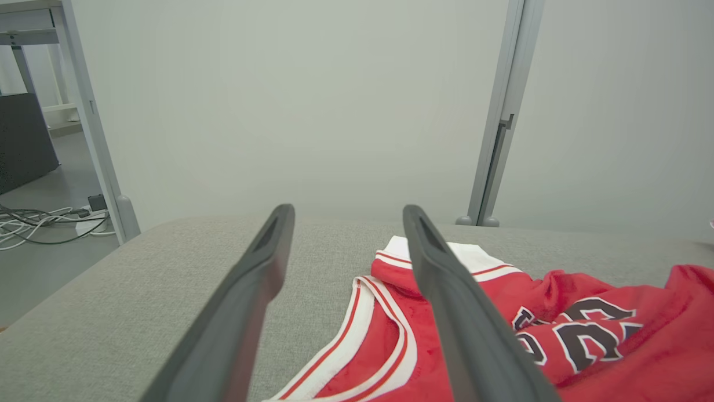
camera distance: pixel x=454, y=33 less than pixel x=223, y=208? Answer yes or no.
yes
Distance of pixel x=656, y=177 from the lens? I need it in centimetres. Round it. Use a full sentence.
Seen from the camera, pixel x=656, y=177 lies at a depth of 68 cm.
Is pixel x=101, y=25 farther from the camera than pixel x=354, y=348, or is it the other way around? Use a full sentence.
Of pixel x=101, y=25 and pixel x=354, y=348, the camera is farther from pixel x=101, y=25.
What's the distance to pixel x=618, y=221 from the camera position? I need it in centimetres. Round it. Tell me briefly.
In camera coordinates, pixel x=618, y=221 has a depth of 74 cm.
the depth at pixel x=605, y=43? I need it in centimetres. Round it. Use a full sentence.
From the look of it, pixel x=605, y=43 is 57 cm from the camera.
What's the straight distance from pixel x=354, y=348 over to pixel x=656, y=177? I need it in centimetres. Round it. Tell me briefly.
Pixel x=354, y=348 and pixel x=656, y=177 sit about 89 cm from each other.
Give an estimate of the distance between pixel x=223, y=208 and pixel x=605, y=43. I need it in centimetres. Round it. Tell me briefly.
As the crow flies, pixel x=223, y=208 to pixel x=605, y=43 is 102 cm.
